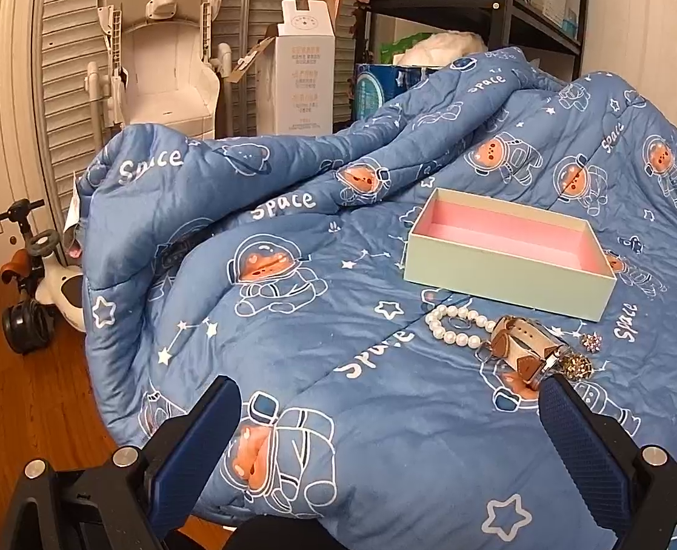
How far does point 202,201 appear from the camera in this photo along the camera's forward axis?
34.0 centimetres

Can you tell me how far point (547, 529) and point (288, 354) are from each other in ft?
0.638

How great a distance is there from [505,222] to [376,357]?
27.5 centimetres

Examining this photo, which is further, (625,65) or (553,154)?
(625,65)

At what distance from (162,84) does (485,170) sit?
1.213m

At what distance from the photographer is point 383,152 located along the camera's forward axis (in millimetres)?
481

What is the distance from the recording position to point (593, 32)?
39.37 inches

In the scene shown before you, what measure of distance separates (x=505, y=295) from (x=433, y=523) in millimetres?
221

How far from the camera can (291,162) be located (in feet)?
1.368

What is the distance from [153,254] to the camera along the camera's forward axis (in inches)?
12.84

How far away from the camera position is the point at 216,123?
1191 mm

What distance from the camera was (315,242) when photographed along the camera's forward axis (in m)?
0.377

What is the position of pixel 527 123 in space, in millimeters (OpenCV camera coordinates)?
(273, -226, 466)

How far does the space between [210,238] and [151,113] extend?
986 mm

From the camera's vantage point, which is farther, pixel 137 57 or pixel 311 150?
pixel 137 57

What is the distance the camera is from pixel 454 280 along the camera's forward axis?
0.328 m

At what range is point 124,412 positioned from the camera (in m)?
0.292

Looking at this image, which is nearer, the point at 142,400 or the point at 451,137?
the point at 142,400

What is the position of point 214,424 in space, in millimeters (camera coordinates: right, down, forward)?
(-36, 41, 95)

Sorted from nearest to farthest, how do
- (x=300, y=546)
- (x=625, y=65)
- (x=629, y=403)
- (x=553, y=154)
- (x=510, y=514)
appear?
(x=510, y=514), (x=300, y=546), (x=629, y=403), (x=553, y=154), (x=625, y=65)

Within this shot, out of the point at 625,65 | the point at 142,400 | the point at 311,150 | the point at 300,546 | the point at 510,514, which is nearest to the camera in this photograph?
the point at 510,514

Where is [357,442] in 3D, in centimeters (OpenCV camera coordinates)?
(0.9, 9.3, 19.2)

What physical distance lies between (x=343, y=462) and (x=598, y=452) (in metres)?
0.146
